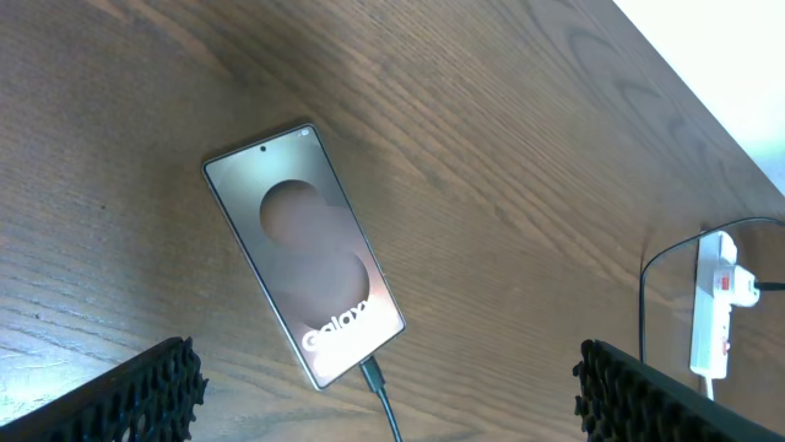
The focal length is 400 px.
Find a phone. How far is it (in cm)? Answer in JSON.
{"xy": [274, 183], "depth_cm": 25.4}
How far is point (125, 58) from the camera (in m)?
0.22
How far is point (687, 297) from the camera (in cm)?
55.9
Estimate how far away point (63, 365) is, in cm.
20.0
